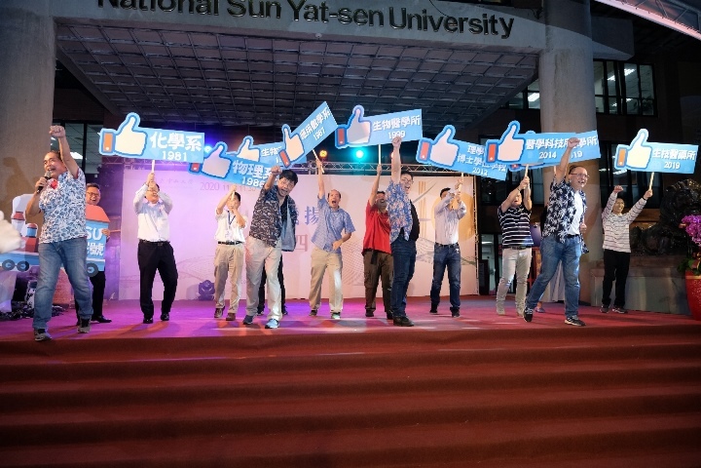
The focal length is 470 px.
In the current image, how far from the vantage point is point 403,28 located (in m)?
8.93

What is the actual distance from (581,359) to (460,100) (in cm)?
952

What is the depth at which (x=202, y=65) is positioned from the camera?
33.3 feet

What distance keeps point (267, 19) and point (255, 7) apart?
0.30 metres

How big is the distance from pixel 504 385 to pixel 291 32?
7280 millimetres

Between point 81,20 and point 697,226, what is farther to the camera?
point 81,20

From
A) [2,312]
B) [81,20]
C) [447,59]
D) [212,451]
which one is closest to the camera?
[212,451]

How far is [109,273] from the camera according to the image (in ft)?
33.4

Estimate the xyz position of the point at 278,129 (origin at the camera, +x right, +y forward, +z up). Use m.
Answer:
(-2.20, 14.48, 3.21)

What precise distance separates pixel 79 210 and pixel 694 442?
5284mm

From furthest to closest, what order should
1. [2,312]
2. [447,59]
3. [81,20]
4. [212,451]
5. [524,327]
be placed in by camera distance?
[447,59], [81,20], [2,312], [524,327], [212,451]

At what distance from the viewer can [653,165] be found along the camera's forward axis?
6676mm

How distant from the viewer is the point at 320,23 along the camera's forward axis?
342 inches

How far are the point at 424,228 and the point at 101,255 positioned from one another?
22.7 ft

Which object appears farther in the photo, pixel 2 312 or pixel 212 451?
pixel 2 312

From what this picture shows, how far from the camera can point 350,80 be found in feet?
36.1

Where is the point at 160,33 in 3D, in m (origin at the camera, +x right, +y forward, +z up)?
(-3.53, 8.74, 3.71)

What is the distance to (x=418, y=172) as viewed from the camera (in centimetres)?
1091

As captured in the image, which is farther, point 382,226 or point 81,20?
point 81,20

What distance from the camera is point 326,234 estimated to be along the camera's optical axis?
5949mm

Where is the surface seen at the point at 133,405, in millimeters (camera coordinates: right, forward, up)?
(-1572, 3424, -1240)

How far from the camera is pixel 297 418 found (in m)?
3.24

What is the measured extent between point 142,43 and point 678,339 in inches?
383
